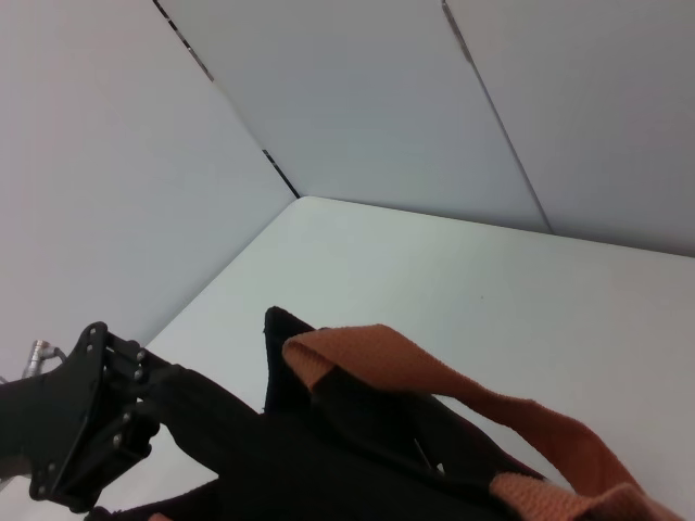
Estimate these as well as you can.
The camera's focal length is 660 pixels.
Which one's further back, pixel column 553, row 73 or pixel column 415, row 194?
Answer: pixel column 415, row 194
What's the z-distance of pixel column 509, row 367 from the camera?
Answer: 19.2 inches
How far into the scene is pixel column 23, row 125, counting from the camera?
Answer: 27.8 inches
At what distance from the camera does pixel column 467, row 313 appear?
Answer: 21.8 inches
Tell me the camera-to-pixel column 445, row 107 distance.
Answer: 22.0 inches
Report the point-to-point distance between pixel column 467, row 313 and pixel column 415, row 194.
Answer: 7.5 inches
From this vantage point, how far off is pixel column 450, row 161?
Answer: 24.3 inches
